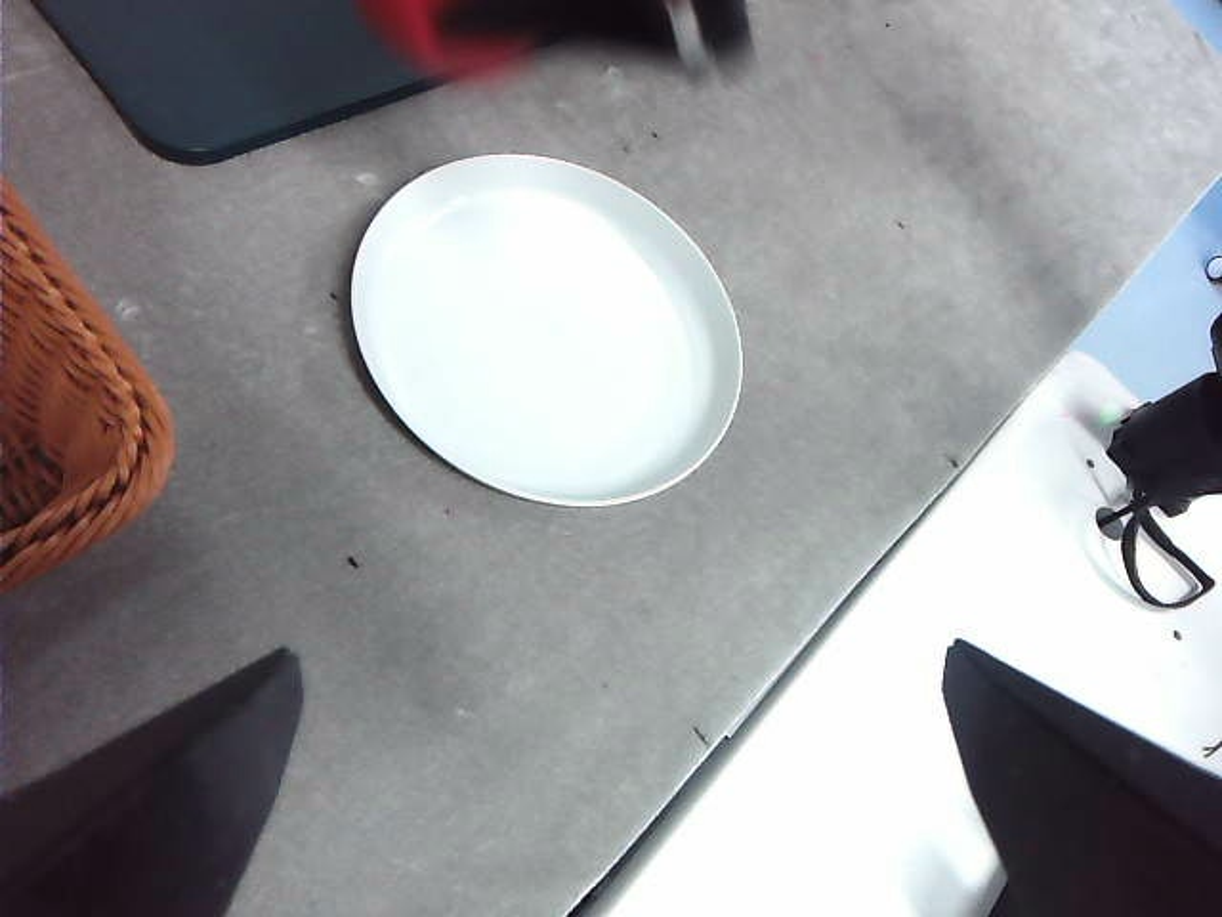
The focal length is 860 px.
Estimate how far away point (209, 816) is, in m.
0.099
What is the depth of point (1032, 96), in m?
0.668
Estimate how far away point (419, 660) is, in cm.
33.7
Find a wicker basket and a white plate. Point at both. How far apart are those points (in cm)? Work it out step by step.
Wicker basket: at (86, 428), depth ≈ 28.4 cm
White plate: at (548, 329), depth ≈ 41.6 cm
Gap in the image plane ≈ 14.8 cm
Depth gap = 41.6 - 28.4 = 13.2 cm
Straight-line distance = sqrt(gap in the image plane^2 + depth gap^2) = sqrt(14.8^2 + 13.2^2) = 19.8 cm
